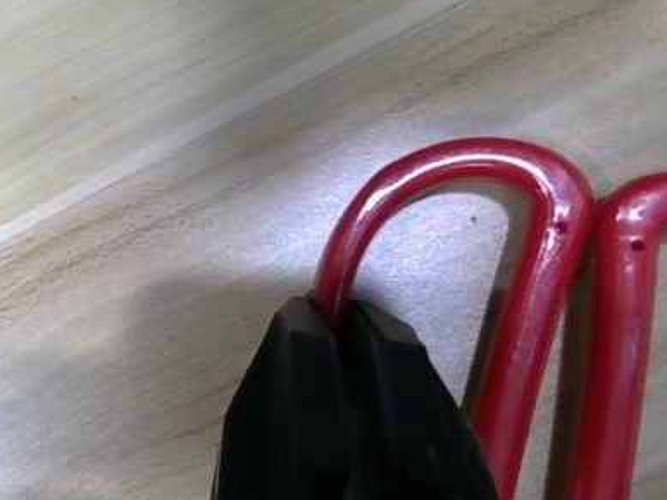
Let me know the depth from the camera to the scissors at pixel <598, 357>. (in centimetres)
11.2 centimetres from the camera.
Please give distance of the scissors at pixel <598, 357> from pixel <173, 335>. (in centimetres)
I get 7.2 centimetres.
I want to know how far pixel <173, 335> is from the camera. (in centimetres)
About 12.0 centimetres from the camera.
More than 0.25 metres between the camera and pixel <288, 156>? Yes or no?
No.
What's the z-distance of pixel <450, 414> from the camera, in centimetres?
It's about 8.6 centimetres away.
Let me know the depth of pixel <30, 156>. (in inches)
Approximately 4.9 inches.
